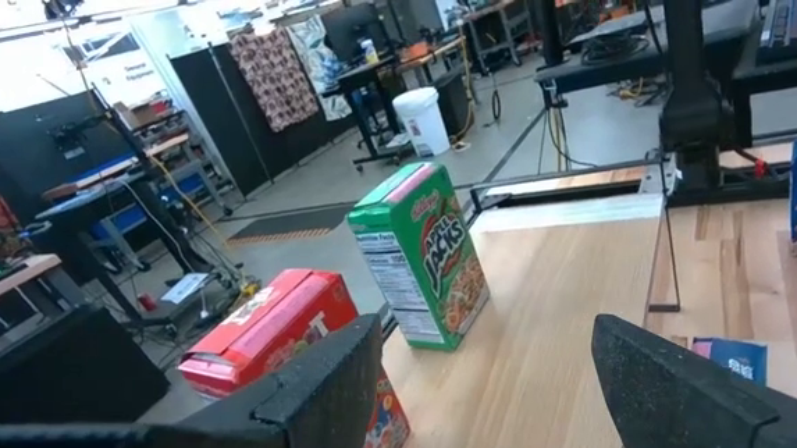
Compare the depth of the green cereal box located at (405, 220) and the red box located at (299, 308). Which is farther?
Of the green cereal box located at (405, 220) and the red box located at (299, 308), the camera is farther from the green cereal box.
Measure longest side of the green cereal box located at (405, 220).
The longest side of the green cereal box located at (405, 220) is approximately 12.7 cm.
